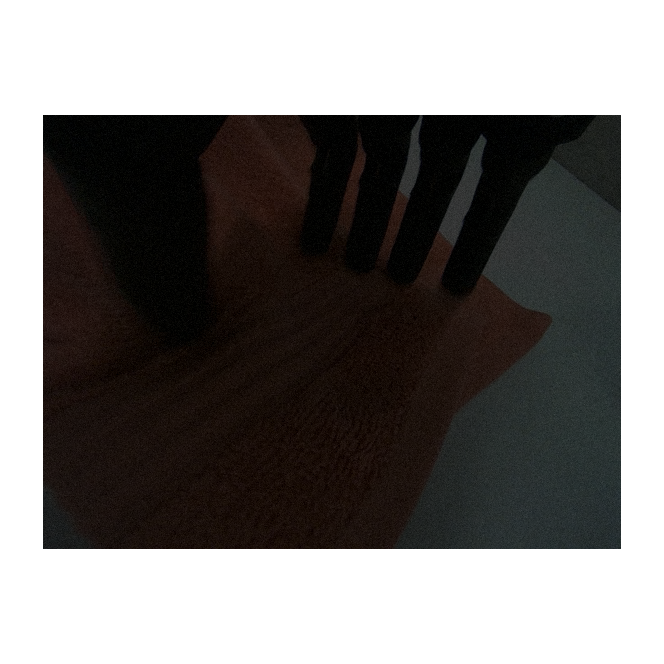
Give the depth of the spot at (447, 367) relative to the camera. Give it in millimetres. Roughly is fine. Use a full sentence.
In camera coordinates, the spot at (447, 367) has a depth of 149 millimeters.
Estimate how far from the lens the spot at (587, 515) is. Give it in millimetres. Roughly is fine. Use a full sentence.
The depth of the spot at (587, 515) is 153 millimeters.
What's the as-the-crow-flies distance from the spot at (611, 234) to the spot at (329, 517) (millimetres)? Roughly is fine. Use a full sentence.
Measured point to point, the spot at (611, 234) and the spot at (329, 517) are 464 millimeters apart.
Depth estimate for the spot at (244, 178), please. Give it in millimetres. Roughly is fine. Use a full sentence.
The distance between the camera and the spot at (244, 178) comes out to 197 millimeters.
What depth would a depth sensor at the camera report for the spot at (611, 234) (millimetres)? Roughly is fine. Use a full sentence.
The spot at (611, 234) appears at a camera distance of 398 millimeters.
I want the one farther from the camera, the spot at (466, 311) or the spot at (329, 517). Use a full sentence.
Depth comparison of the spot at (466, 311) and the spot at (329, 517): the farther is the spot at (466, 311).
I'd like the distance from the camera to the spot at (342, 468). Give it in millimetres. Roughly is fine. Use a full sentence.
The spot at (342, 468) sits 113 millimeters from the camera.
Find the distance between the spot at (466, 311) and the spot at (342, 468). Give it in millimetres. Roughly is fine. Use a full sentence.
From the spot at (466, 311) to the spot at (342, 468) it is 104 millimeters.
